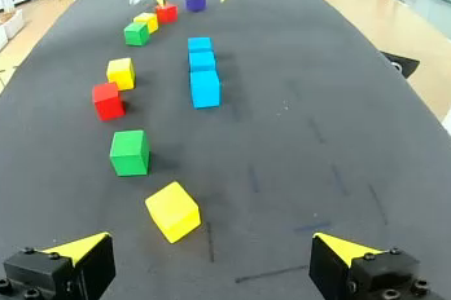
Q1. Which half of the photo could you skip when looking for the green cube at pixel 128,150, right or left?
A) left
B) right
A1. B)

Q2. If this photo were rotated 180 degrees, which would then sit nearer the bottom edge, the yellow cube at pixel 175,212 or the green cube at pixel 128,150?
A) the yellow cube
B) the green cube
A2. B)

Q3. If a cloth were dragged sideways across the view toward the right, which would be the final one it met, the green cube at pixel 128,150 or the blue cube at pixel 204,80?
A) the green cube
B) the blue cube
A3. B)

